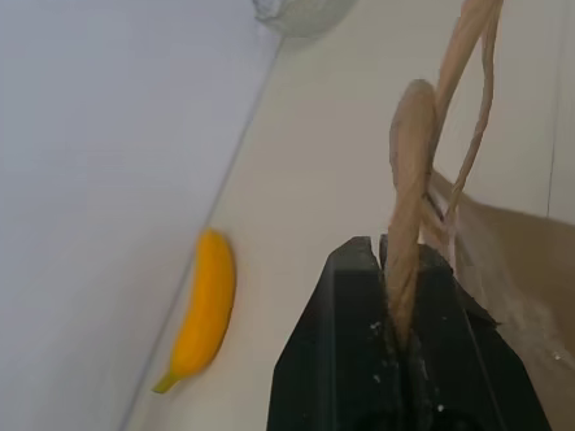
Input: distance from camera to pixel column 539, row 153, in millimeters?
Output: About 308 mm from the camera.
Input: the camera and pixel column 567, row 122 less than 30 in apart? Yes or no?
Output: yes
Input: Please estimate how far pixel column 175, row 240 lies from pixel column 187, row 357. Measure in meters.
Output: 0.159 m or so.
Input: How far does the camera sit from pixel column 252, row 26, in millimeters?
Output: 655 mm or so.
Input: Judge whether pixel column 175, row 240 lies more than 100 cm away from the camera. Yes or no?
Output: no
